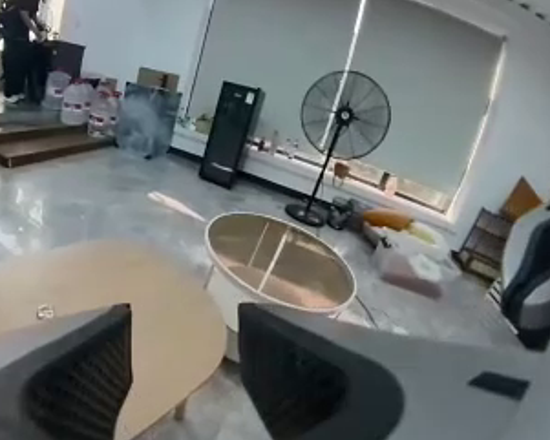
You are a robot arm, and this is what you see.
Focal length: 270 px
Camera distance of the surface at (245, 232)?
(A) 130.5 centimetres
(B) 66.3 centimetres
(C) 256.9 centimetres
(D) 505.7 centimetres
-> A
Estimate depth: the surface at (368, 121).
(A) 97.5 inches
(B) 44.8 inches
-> A
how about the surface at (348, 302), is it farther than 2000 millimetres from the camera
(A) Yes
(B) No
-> B
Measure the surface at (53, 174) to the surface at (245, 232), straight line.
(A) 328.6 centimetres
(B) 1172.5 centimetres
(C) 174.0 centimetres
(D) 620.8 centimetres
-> C
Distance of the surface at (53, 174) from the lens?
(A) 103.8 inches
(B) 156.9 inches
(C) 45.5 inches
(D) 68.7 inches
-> D
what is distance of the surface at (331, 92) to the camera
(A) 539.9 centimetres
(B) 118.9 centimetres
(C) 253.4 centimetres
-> C
